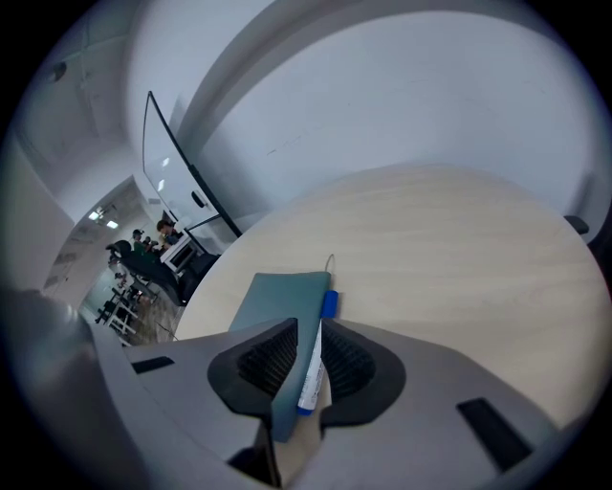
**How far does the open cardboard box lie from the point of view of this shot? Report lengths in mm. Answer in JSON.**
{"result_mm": null}

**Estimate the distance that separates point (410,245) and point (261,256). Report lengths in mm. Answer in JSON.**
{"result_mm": 359}

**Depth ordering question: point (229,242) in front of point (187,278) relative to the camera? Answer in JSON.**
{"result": false}

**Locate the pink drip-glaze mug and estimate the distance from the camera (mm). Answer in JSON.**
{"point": null, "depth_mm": null}

